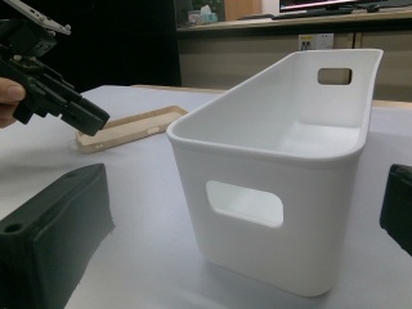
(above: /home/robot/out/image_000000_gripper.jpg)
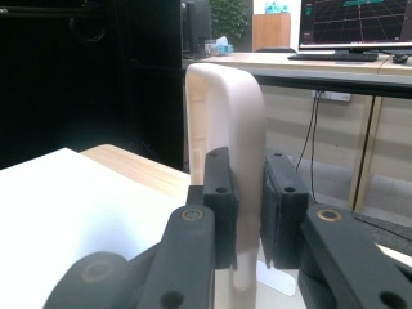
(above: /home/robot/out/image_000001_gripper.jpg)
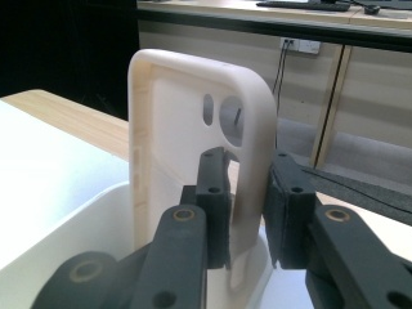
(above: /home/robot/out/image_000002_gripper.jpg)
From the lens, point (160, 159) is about 0.140 meters away.
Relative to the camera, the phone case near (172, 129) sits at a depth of 0.126 meters.
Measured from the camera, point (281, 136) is 1.498 meters away.
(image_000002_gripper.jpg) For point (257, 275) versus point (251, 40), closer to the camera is point (257, 275).
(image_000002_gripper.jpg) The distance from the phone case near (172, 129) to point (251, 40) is 1.292 meters.
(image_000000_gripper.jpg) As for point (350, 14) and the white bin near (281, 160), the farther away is point (350, 14).
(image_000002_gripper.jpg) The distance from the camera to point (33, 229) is 0.260 meters.
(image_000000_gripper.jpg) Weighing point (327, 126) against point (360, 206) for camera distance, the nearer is point (360, 206).
